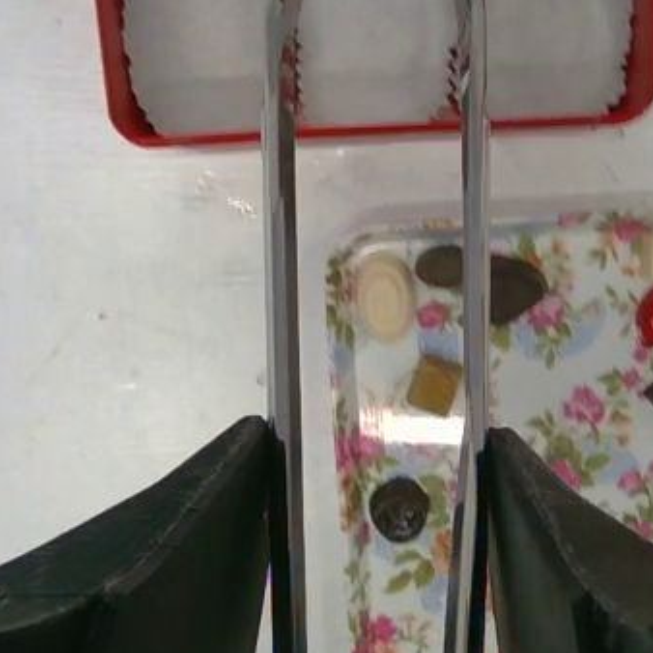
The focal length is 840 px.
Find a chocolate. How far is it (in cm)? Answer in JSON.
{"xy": [397, 505], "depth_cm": 38.4}
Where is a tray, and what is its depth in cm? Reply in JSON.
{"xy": [572, 366], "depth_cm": 38.2}
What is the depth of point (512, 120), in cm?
34.4
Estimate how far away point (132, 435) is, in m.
0.385
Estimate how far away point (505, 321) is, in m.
0.368
